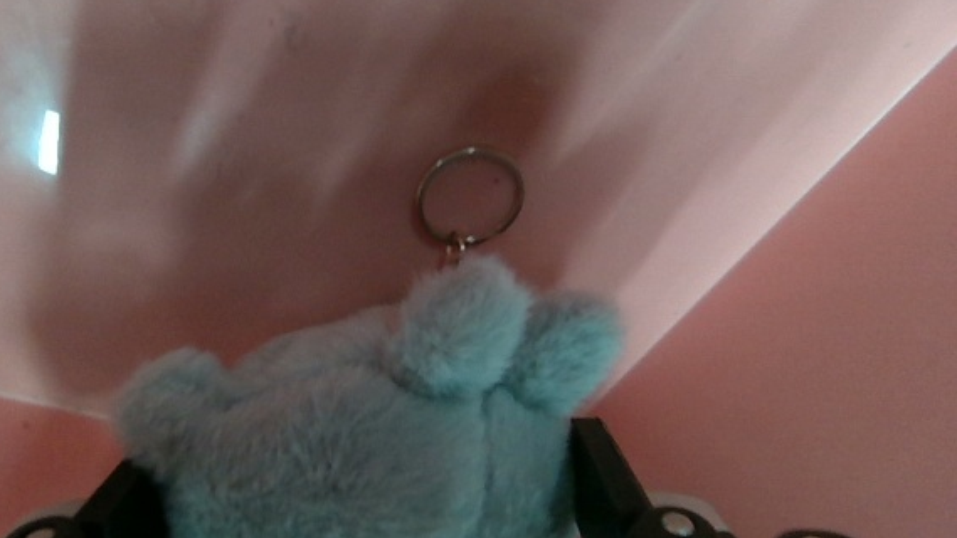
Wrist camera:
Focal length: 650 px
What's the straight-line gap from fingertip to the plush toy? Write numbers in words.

four centimetres

